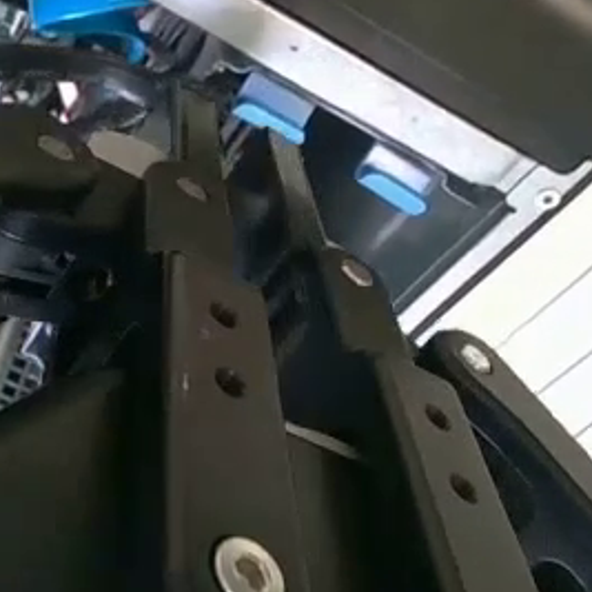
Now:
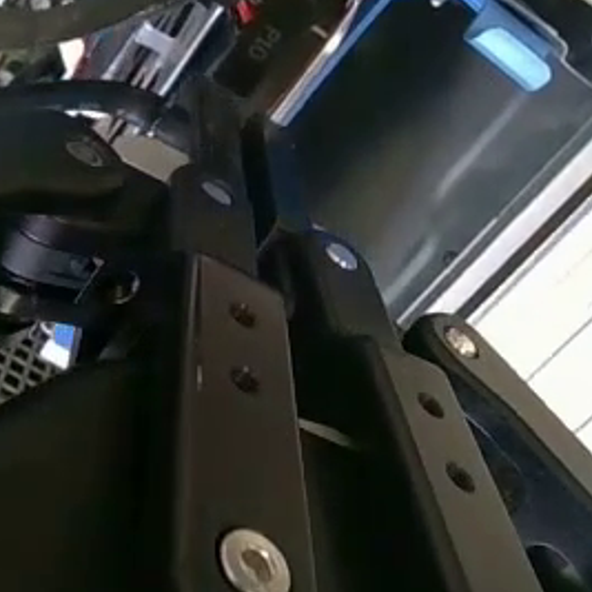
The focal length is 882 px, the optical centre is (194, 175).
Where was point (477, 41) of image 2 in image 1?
[364, 181]
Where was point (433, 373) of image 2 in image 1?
on the gripper
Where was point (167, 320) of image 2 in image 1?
on the gripper
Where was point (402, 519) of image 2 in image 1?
on the gripper
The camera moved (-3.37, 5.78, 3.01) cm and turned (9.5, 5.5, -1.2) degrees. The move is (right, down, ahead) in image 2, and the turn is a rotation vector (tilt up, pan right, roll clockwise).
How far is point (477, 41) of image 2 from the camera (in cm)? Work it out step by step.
In image 1: (364, 181)
Lens distortion: small
Corrected for the turn = (364, 181) rotated by (-9.5, -5.5, 1.2) degrees = (278, 330)
Parallax in y = 330 - 41 = 289 px
Pixels from centre = 330 - 175 = 155 px
Depth = (focal length * move down - pixels from centre * move ahead) / parallax = (882 * 5.78 - 155 * 3.01) / 289 = (5097.96 - 466.55) / 289 = 4631.41 / 289 = 16.0 cm
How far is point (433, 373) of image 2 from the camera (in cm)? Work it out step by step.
In image 1: it moves with the camera, so can't triangulate
Depth ≈ 10.0 cm
